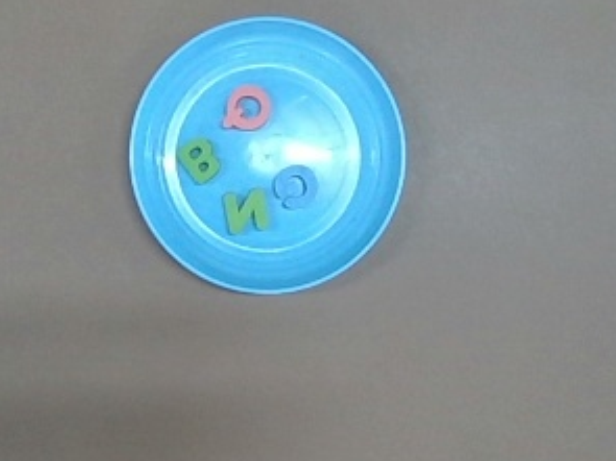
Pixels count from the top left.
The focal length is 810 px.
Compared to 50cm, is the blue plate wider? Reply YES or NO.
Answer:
NO
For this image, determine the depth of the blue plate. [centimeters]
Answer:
59
